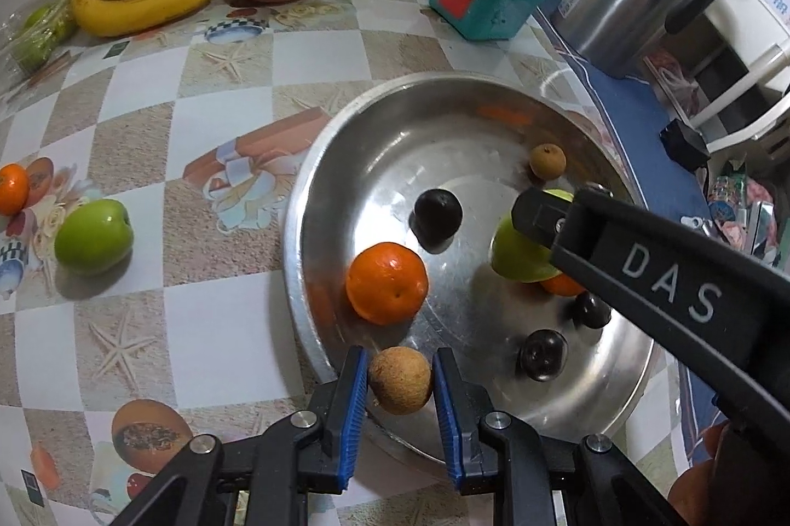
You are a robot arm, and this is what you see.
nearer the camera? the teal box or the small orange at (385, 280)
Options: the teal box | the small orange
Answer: the small orange
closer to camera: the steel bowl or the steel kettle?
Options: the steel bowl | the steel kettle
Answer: the steel bowl
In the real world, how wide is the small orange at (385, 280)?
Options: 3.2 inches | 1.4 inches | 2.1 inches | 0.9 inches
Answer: 1.4 inches
